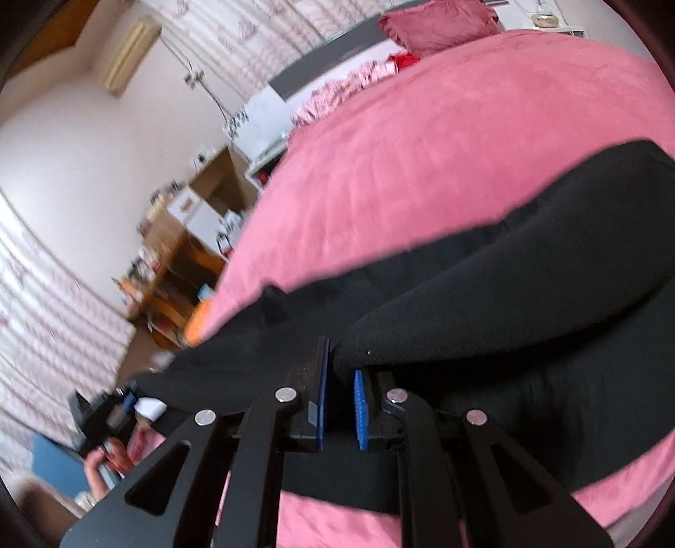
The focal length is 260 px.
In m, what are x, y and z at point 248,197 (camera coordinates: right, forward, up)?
(-0.878, 2.347, 0.846)

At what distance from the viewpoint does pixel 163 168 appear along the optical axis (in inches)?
74.57

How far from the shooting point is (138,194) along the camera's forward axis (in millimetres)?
1654

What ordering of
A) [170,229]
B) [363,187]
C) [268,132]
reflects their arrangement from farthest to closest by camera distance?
1. [268,132]
2. [170,229]
3. [363,187]

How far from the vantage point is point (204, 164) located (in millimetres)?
1789

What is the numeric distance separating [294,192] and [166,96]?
223.2 centimetres

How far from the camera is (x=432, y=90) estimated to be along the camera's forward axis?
57.3 centimetres

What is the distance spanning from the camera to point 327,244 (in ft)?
1.310

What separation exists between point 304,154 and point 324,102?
0.699 meters

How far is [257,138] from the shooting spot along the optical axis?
177.0cm

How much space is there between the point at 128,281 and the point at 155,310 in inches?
11.89

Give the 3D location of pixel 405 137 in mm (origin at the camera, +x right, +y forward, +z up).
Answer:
(141, 464, 305)

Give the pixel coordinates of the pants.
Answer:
[506,304]

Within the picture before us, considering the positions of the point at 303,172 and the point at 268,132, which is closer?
the point at 303,172

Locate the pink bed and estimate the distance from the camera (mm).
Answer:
[422, 147], 401 mm

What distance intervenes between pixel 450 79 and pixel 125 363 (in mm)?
2209

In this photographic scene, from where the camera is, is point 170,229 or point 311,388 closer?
point 311,388

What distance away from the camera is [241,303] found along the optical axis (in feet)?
1.571

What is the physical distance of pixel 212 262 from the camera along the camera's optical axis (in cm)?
155.4
